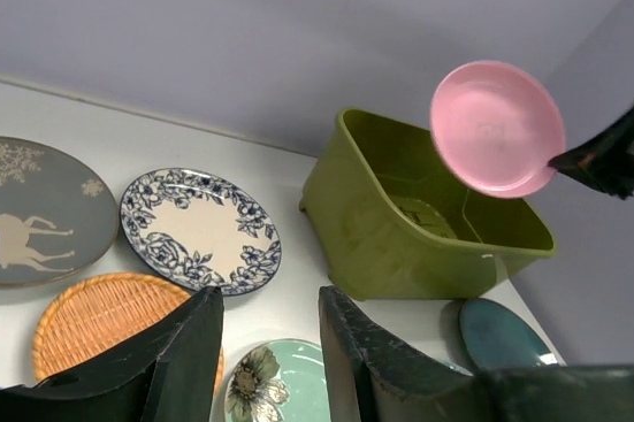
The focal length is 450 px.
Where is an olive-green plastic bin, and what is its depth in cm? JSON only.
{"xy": [402, 229], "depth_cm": 54.0}
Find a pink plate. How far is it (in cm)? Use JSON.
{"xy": [496, 122], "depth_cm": 61.3}
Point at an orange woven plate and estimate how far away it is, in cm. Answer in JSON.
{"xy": [102, 309], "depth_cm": 44.6}
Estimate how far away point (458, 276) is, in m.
0.660
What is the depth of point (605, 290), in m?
0.787
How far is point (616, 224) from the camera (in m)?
0.782
